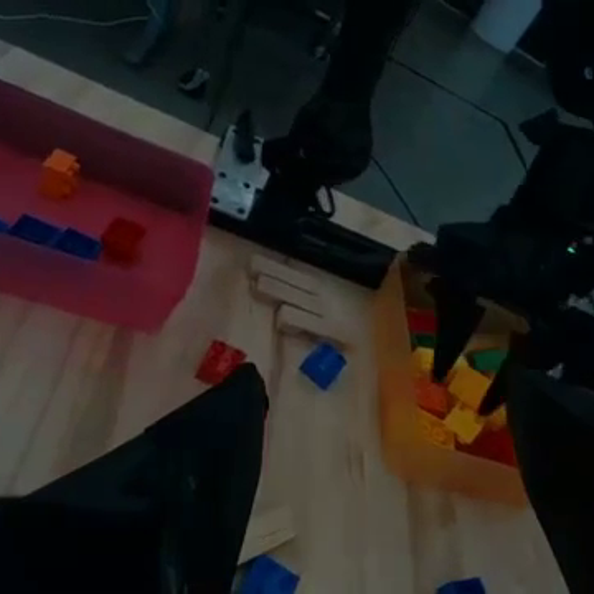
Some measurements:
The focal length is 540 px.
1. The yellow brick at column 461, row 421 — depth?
20.1 in
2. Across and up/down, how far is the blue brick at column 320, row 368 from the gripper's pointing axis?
1.3 in left, then 6.9 in down
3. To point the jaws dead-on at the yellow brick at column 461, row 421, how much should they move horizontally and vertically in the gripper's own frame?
3.9 in right, then 8.9 in down
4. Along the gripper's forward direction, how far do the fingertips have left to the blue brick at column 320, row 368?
13.9 in
